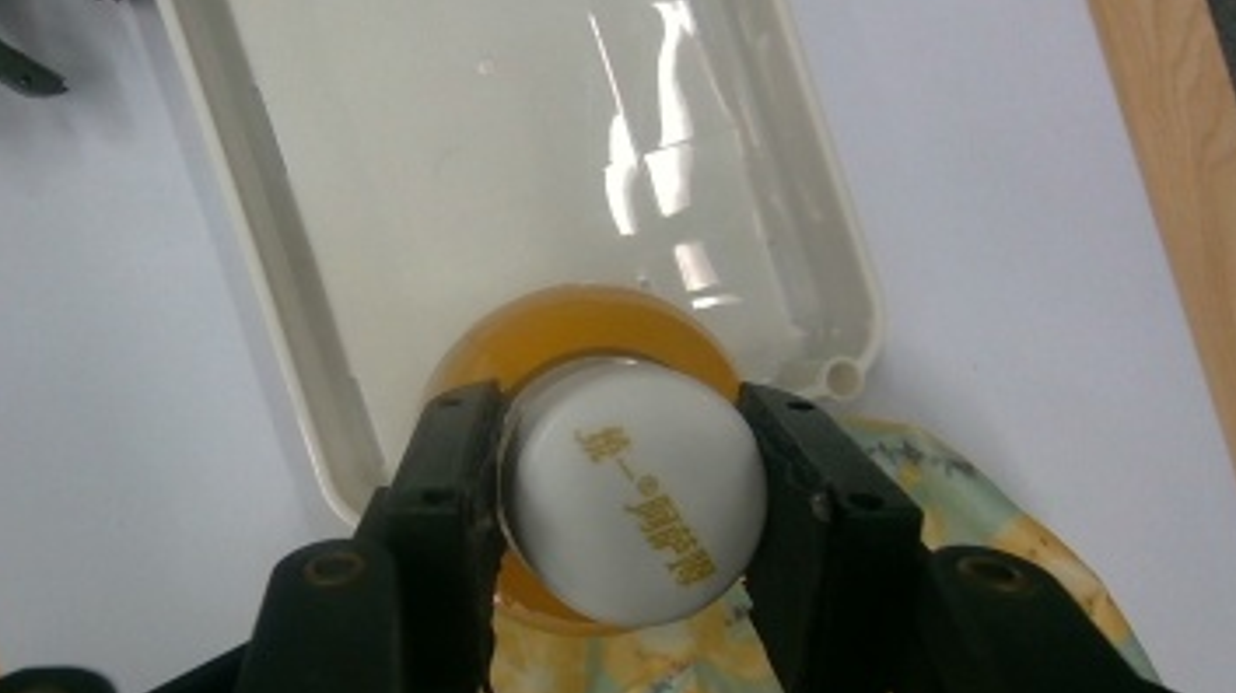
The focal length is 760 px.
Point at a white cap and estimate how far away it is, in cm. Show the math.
Location: (632, 474)
Endpoints: (635, 362), (635, 624)
Size in pixels = 624 - 362 = 262 px
True size ~ 3.2 cm
Depth = focal length * true size / size in pixels = 760 * 3.2 / 262 = 9.3 cm
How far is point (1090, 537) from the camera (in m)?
0.32
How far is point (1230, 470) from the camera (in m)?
0.32
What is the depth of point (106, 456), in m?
0.28
